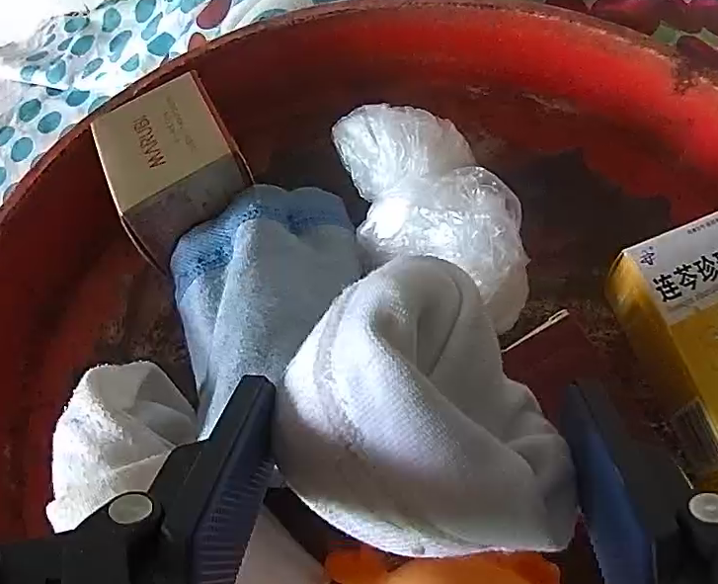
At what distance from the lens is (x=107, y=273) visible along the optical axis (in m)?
0.216

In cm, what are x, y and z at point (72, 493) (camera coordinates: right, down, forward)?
(-7.1, 5.1, 13.4)

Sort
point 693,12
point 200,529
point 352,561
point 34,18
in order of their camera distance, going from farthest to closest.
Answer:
point 34,18, point 693,12, point 352,561, point 200,529

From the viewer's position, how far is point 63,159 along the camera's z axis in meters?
0.197

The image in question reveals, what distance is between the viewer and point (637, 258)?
0.541ft

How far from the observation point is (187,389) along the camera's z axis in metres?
0.194

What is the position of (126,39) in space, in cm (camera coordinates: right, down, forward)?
(-19.4, -20.0, 44.2)

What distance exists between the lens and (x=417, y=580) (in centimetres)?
12.8

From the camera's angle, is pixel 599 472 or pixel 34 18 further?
pixel 34 18

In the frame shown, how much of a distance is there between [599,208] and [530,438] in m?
0.135

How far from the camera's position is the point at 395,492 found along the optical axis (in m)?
0.094

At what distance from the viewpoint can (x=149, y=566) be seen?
0.237 ft

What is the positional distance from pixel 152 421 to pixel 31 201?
102 millimetres

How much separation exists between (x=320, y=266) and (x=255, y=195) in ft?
0.118

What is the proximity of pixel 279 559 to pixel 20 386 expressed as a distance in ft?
0.399

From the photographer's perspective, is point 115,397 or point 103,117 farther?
point 103,117

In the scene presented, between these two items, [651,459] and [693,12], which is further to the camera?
[693,12]

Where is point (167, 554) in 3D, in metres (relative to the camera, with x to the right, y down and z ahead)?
(-0.026, 0.035, 0.074)

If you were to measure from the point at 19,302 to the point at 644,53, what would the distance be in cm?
24.5

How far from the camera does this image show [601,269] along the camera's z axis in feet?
0.649

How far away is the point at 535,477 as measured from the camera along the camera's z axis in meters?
0.095

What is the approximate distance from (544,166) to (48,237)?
0.187 m

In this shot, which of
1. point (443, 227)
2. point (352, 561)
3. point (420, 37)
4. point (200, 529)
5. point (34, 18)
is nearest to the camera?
point (200, 529)
